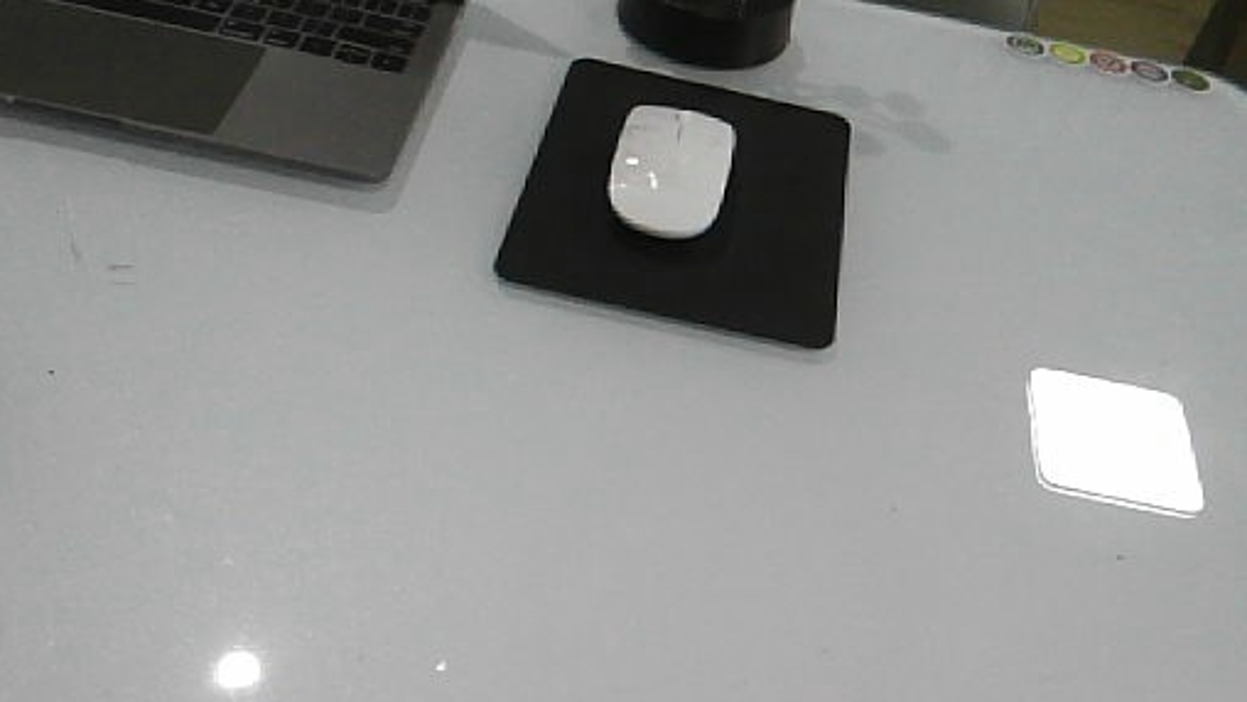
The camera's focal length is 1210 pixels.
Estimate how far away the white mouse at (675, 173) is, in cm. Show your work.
True span ~ 5.7 cm
Edge pixels: (615, 159), (724, 186)
Apparent span = sqrt((724 - 615)**2 + (186 - 159)**2) = 112 px
Distance = focal length * true span / apparent span = 1210 * 5.7 / 112 = 61.6 cm
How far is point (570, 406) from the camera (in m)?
0.519
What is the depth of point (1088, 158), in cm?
71.7
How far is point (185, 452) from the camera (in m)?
0.470
